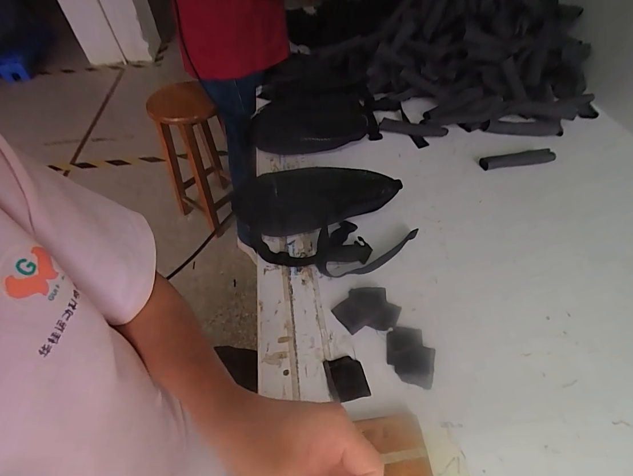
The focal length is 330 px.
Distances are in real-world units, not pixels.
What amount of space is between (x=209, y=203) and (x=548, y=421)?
149.4 cm

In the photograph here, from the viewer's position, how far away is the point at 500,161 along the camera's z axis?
704 mm

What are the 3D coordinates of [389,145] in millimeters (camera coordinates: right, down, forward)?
(170, -216, 770)

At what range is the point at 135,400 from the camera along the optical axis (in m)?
0.244

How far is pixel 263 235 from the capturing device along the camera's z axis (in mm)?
573

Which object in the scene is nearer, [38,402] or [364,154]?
[38,402]

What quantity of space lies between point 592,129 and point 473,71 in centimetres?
31.1

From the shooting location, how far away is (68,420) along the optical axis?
0.194m

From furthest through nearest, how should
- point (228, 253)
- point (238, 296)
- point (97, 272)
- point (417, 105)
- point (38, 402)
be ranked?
point (228, 253)
point (238, 296)
point (417, 105)
point (97, 272)
point (38, 402)

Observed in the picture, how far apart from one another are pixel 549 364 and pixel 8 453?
0.538 meters

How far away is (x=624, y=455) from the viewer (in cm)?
37.0

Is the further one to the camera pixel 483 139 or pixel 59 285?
pixel 483 139

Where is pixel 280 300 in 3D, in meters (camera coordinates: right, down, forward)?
(-0.055, 0.096, 0.503)

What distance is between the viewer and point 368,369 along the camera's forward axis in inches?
17.04

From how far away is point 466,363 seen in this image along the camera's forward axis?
1.441ft

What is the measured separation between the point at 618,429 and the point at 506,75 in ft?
2.473

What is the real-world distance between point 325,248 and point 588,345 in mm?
392

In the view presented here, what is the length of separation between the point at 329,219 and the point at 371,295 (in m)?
0.170

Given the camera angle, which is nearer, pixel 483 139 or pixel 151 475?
pixel 151 475

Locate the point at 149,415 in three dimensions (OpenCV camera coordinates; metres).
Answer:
(-0.131, 0.139, 0.258)

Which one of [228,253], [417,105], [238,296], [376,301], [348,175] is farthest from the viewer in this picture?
[228,253]

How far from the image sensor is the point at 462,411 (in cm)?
40.0

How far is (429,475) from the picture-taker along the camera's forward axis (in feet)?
1.140
